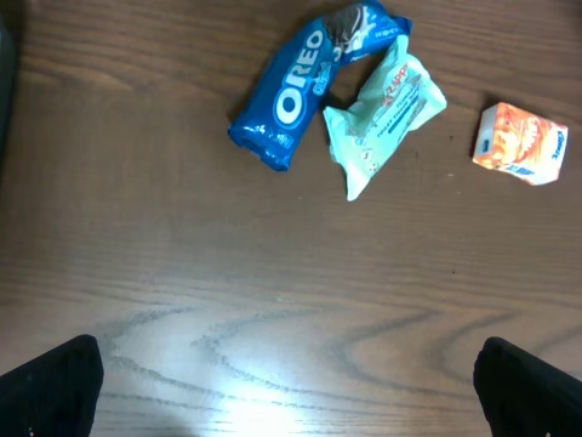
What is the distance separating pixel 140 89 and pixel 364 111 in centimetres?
18.9

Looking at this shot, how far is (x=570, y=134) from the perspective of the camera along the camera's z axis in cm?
38.8

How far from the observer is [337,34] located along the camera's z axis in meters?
0.315

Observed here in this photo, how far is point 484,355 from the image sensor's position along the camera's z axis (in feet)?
0.304

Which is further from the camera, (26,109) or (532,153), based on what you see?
(532,153)

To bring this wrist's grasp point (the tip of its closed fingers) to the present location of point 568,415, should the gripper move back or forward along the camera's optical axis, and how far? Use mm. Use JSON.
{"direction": "back", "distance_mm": 29}

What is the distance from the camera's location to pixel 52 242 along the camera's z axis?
32.0 cm

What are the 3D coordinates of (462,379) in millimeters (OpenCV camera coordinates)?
(162, 152, 371)

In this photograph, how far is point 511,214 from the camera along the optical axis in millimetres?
379

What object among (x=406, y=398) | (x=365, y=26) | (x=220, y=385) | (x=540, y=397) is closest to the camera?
(x=540, y=397)

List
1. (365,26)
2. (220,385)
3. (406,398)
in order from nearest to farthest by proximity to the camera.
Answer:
1. (365,26)
2. (220,385)
3. (406,398)

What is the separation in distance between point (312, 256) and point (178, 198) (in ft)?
0.414

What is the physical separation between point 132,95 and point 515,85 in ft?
1.164

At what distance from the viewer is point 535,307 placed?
38.2cm

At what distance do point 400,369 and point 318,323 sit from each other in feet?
0.295

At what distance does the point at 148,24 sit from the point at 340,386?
35.7 cm

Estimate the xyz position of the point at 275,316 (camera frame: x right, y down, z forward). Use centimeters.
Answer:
(-1.3, 8.6, 34.6)

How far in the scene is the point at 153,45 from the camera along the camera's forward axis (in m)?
0.332

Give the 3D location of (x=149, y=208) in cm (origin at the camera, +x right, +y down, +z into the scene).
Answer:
(-11.9, -0.9, 33.1)

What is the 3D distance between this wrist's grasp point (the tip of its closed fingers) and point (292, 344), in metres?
0.265

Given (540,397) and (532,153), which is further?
(532,153)

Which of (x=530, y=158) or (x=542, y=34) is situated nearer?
(x=530, y=158)

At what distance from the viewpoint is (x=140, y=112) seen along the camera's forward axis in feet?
1.082

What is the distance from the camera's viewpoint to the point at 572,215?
38.8 centimetres

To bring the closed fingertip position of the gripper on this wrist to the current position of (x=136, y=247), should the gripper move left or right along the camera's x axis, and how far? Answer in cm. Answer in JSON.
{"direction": "left", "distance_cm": 12.8}

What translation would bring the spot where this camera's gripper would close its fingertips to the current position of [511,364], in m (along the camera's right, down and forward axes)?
(0.048, -0.003, -0.013)

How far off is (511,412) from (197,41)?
0.343 metres
